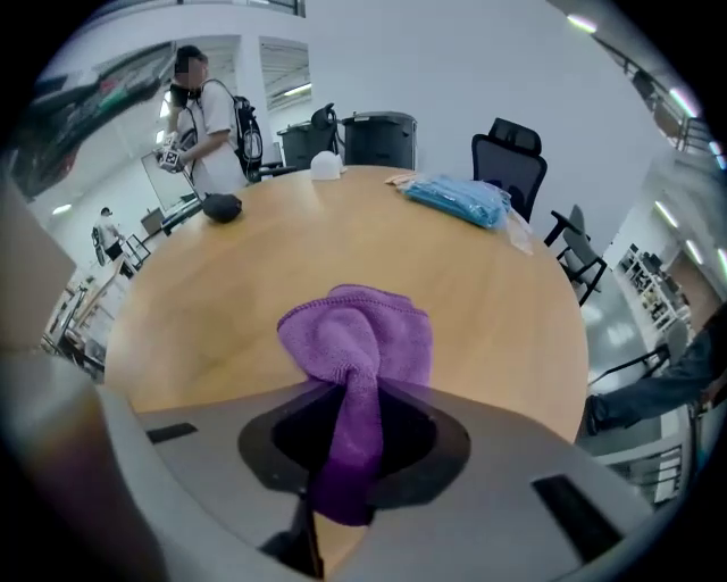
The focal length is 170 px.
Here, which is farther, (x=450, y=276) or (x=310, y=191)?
(x=310, y=191)

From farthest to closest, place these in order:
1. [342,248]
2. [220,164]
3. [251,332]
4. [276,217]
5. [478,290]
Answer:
[220,164] > [276,217] > [342,248] > [478,290] > [251,332]

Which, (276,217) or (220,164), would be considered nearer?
(276,217)

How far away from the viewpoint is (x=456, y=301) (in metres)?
0.165

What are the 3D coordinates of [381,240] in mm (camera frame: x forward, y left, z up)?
(237, -32, 78)

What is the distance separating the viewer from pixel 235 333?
0.472 ft

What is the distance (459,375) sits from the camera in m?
0.118

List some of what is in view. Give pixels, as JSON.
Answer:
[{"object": "cloth", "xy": [353, 334]}]

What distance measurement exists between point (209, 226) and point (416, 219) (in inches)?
18.28

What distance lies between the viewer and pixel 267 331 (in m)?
0.146

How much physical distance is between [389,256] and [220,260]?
0.254 m

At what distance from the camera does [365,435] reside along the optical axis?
0.094 metres

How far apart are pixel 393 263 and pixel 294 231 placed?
0.173 metres

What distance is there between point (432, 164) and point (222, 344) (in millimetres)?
2142

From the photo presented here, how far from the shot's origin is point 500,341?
0.437 feet

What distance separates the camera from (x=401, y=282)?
184 mm

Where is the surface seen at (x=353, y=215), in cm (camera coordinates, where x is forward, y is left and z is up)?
(29.5, 0.9, 14.4)

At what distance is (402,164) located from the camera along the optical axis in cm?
119.9
